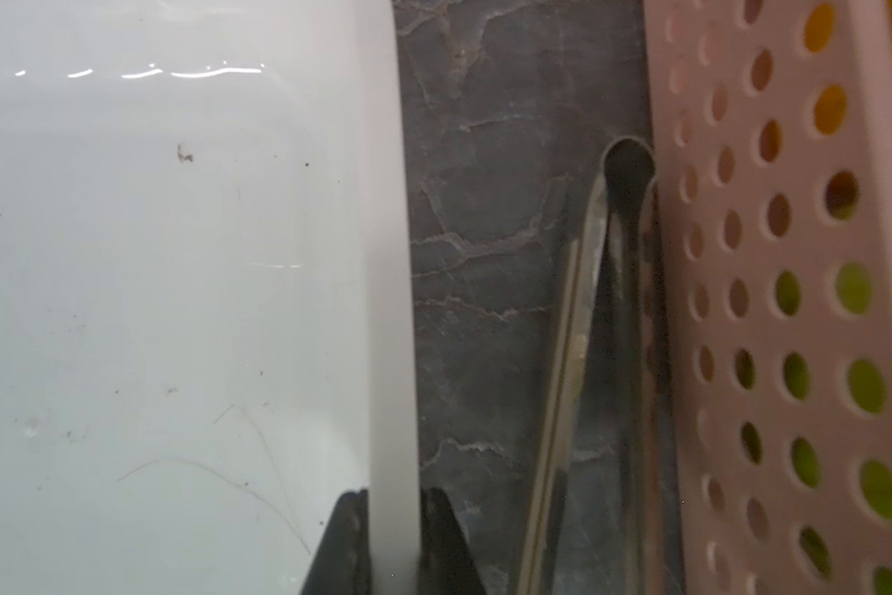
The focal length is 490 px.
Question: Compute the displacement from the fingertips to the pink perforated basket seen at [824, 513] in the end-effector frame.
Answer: Right: 7.7 cm / up: 0.7 cm / back: 0.4 cm

